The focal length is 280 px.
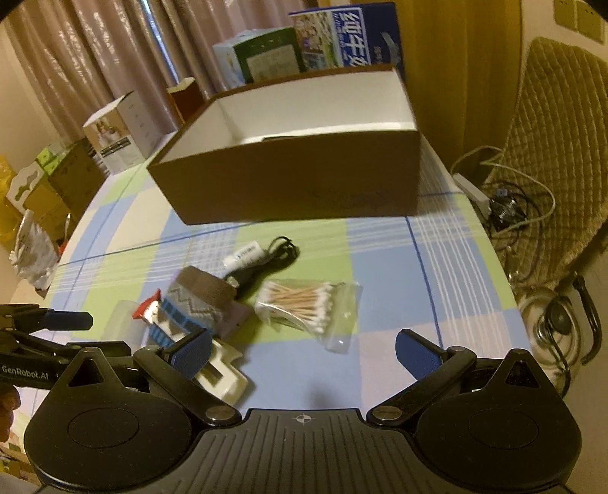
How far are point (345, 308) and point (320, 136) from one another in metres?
0.170

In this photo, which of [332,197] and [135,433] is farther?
[332,197]

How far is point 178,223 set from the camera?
43.2 cm

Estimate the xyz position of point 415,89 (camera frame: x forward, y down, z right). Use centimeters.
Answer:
(60.4, -45.7, 29.6)

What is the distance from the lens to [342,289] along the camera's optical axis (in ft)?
0.940

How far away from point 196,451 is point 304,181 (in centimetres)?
29.7

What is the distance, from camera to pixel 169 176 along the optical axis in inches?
13.17

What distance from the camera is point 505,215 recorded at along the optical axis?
2.064 ft

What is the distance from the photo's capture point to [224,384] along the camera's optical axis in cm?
22.5

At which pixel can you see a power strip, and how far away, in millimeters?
(472,189), 636 millimeters

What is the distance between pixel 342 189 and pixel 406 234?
0.090 metres

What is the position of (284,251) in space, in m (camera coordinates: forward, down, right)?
(0.326, -0.013, -0.022)

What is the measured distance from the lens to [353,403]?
0.708 feet

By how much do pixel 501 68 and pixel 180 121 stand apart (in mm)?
887

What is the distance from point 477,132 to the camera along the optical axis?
27.43 inches

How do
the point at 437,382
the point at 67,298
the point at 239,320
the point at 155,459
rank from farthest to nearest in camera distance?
the point at 67,298 > the point at 239,320 > the point at 437,382 > the point at 155,459

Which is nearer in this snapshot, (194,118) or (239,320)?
(239,320)

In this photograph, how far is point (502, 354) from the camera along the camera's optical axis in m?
0.200
